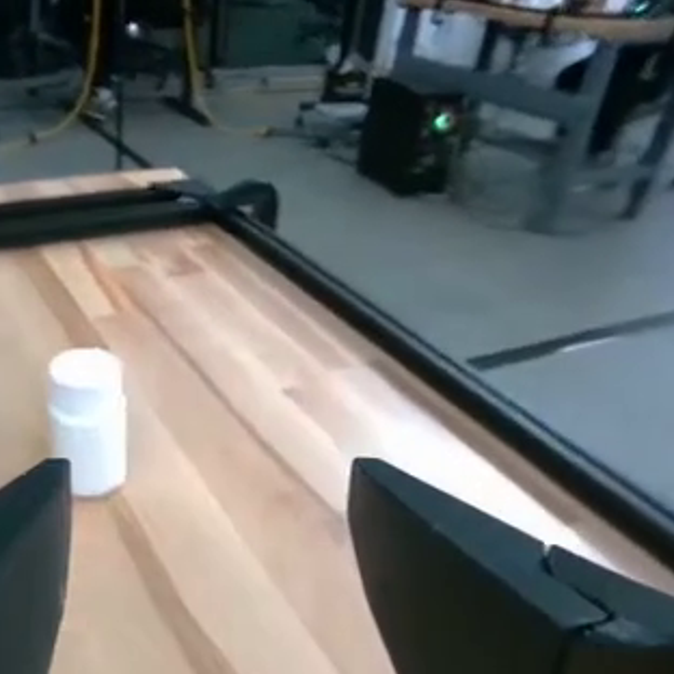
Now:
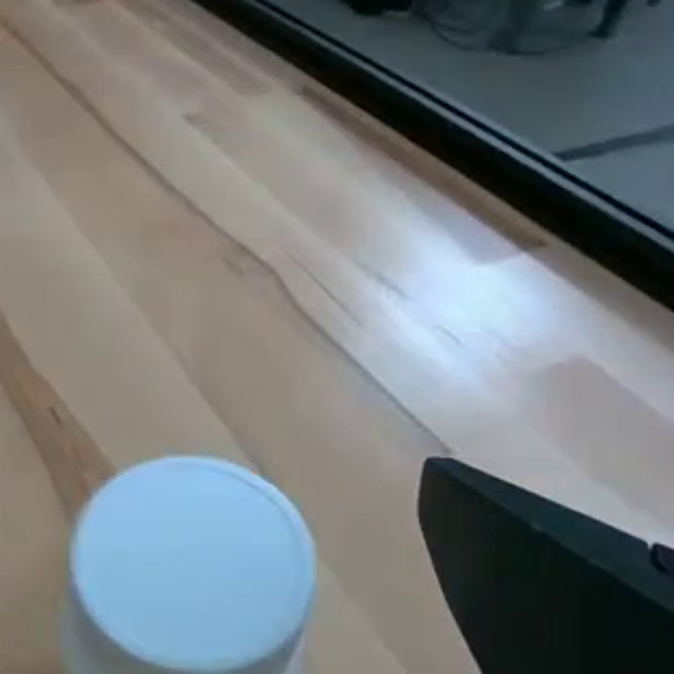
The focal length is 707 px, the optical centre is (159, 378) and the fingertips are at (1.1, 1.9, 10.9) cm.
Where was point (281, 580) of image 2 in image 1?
out of view
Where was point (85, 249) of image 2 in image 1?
[222, 519]
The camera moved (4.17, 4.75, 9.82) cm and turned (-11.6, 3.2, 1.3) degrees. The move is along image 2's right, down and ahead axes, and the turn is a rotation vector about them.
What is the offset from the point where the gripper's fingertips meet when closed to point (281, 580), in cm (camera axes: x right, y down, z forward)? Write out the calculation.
Match in image 1: out of view, so can't triangulate
Depth ≈ 9.9 cm
Right of the camera = (x − centre x) × depth ÷ focal length = (281 − 159) × 9.9 ÷ 707 = 1.7 cm
Down from the camera = (y − centre y) × depth ÷ focal length = (580 − 378) × 9.9 ÷ 707 = 2.8 cm
From the fingertips = (right, down, depth) − fingertips = (1.7, 2.8, 9.9) − (1.1, 1.9, 10.9) = (0.6, 0.9, -1.0) cm
Between the fingers? yes
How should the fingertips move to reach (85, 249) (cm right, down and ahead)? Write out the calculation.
Match in image 1: (222, 519)
Lens distortion: small
Without the rotation = (222, 519) rotated by (11.6, -3.2, -1.3) degrees = (183, 373)
Shift in y = 373 − 249 = 124 px
Pixels from centre = 373 − 378 = -5 px
Depth = (focal length × move down − pixels from centre × move ahead) ÷ shift = (707 × 4.75 − (-5) × 9.82) ÷ 124 = (3358.25 − (-49.1)) ÷ 124 = 3407.35 ÷ 124 = 27.5 cm
Right of the camera = (x − centre x) × depth ÷ focal length = (85 − 159) × 27.5 ÷ 707 = -2.9 cm
Down from the camera = (y − centre y) × depth ÷ focal length = (249 − 378) × 27.5 ÷ 707 = -5.0 cm
From the fingertips = (right, down, depth) − fingertips = (-2.9, -5.0, 27.5) − (1.1, 1.9, 10.9) = (-4.0, -6.9, 16.6) cm
Between the fingers? no
